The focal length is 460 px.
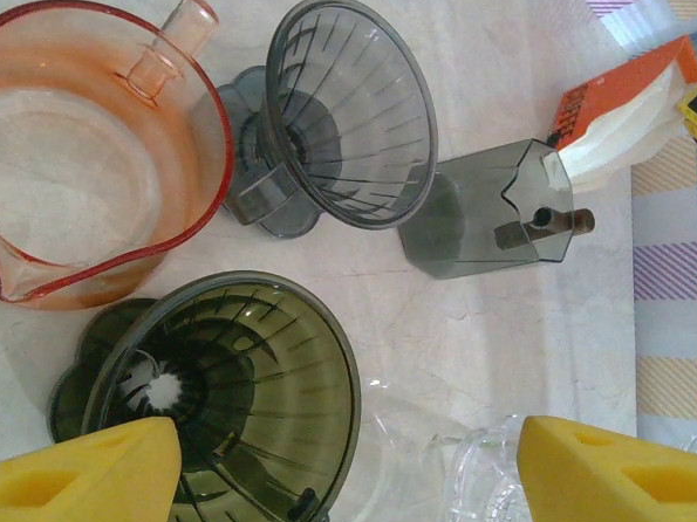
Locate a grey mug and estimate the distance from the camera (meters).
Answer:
(492, 207), 0.282 meters

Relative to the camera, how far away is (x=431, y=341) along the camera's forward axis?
359 mm

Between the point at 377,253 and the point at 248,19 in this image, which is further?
the point at 377,253

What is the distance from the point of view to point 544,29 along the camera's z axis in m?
0.55

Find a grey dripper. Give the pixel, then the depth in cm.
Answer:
(352, 102), 25.3 cm

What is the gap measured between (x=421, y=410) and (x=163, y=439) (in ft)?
0.94

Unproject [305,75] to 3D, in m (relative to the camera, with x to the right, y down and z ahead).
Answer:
(-0.022, -0.094, 0.233)

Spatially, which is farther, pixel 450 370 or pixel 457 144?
pixel 457 144

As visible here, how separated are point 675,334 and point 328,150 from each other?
68.3cm

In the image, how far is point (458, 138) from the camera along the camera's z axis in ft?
1.33

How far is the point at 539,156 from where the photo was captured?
30.3 centimetres

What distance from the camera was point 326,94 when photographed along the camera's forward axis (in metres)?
0.25

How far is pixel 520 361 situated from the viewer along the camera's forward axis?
0.45 m

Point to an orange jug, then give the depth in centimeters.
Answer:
[82, 160], 20.3 centimeters

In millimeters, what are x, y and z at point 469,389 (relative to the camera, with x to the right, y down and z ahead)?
(102, 108, 387)

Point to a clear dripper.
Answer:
(480, 476)

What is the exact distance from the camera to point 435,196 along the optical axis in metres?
0.32

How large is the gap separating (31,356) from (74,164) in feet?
0.28

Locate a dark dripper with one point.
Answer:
[230,383]

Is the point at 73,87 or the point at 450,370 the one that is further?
the point at 450,370

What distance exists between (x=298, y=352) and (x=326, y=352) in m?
0.01

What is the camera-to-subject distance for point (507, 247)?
0.29 metres
